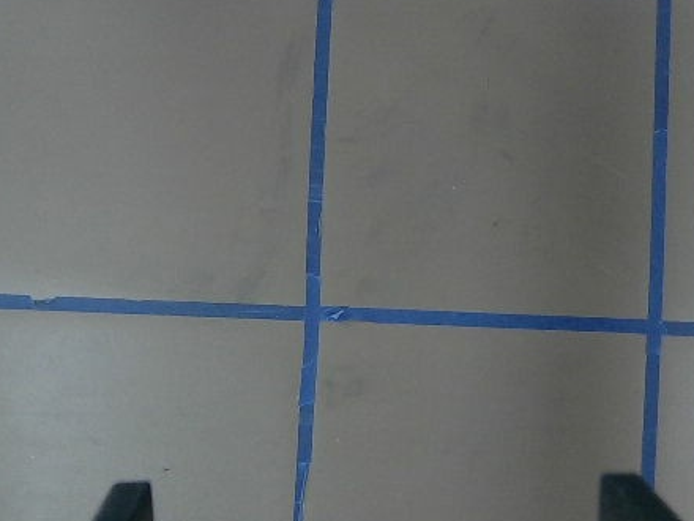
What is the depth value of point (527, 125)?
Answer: 50.5 cm
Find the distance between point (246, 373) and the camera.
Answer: 49.6 cm
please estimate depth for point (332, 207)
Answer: 49.7 cm
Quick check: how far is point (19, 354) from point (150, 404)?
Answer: 9.4 cm
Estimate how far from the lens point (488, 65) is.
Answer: 50.2 cm
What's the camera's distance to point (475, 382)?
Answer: 50.8 cm
